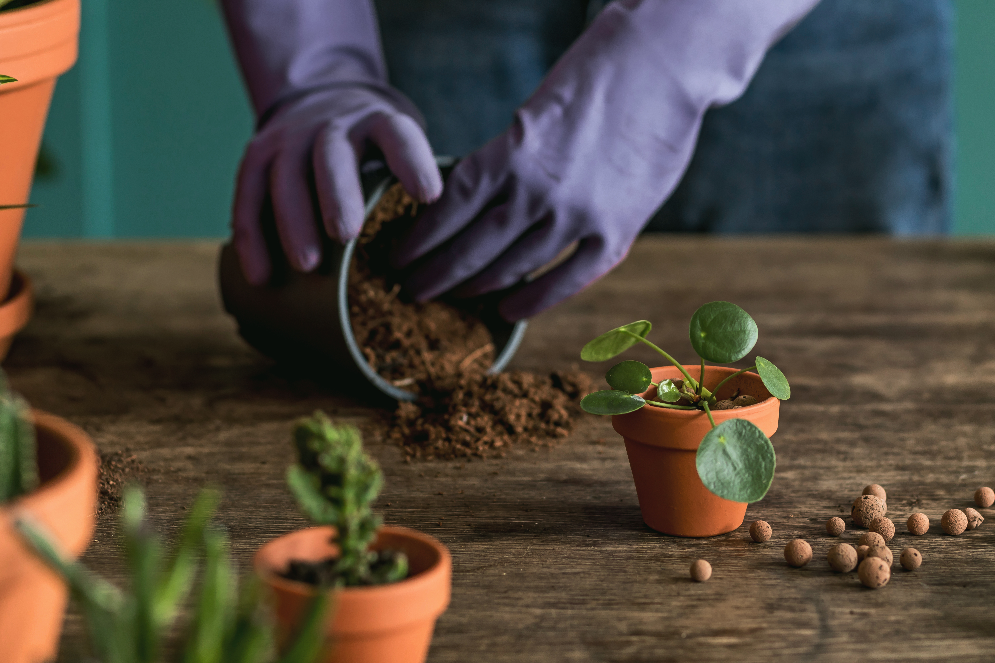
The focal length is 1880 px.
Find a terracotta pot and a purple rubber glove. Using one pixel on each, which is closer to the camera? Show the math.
Terracotta pot: pixel (679, 456), depth: about 71.7 cm
Purple rubber glove: pixel (664, 62), depth: about 91.7 cm
Compare the depths: 71.7 < 91.7
Closer: terracotta pot
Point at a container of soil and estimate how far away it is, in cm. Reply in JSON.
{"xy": [367, 308], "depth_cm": 86.1}
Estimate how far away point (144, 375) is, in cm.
88.3
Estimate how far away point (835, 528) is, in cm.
72.8
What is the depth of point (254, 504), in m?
0.750
